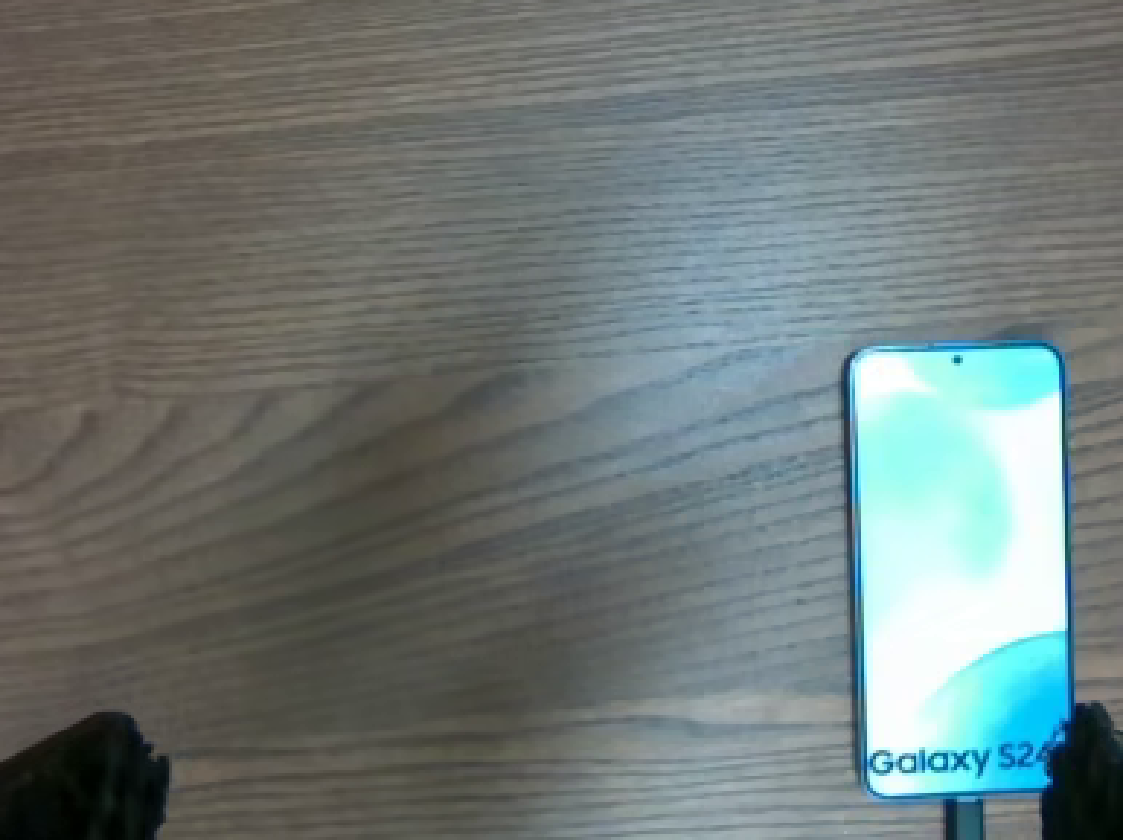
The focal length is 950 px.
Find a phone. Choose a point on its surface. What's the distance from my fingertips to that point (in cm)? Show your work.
Where the fingertips would meet: pixel (604, 769), depth ≈ 9.5 cm
Phone: pixel (955, 402), depth ≈ 32.5 cm
Forward = object depth − fingertip depth = 32.5 − 9.5 = 23.0 cm
Right of the fingertips ≈ 11.9 cm
Down from the fingertips ≈ -4.5 cm
Total distance = √(forward² + right² + down²) = √(23.0² + 11.9² + (-4.5)²) = 26.3 cm
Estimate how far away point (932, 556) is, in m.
0.327
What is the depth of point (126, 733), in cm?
9.3
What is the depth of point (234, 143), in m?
0.324
